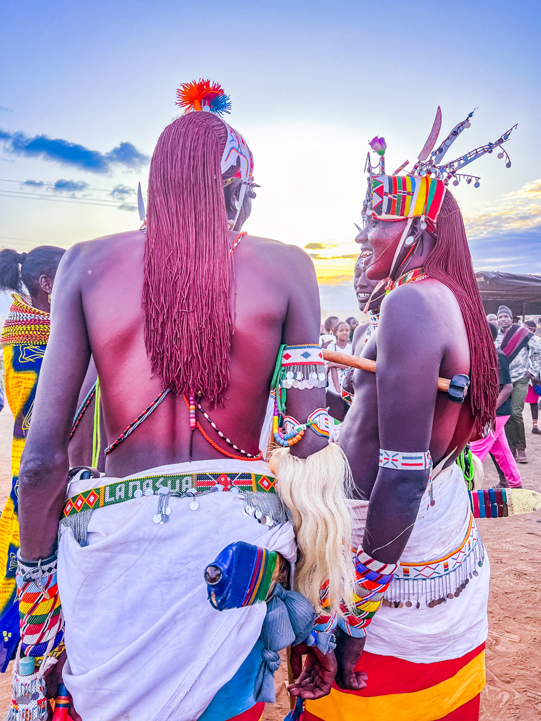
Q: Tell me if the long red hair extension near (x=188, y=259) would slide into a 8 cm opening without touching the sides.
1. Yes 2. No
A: 2.
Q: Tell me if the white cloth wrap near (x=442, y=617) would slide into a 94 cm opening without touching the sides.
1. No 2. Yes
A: 2.
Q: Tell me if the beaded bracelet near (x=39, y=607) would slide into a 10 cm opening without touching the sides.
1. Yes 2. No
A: 1.
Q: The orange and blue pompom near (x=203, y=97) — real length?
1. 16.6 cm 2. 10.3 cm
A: 2.
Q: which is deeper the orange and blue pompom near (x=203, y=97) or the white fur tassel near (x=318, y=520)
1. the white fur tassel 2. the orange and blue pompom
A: 2.
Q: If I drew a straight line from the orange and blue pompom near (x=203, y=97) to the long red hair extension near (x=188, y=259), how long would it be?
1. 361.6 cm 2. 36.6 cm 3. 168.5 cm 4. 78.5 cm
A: 2.
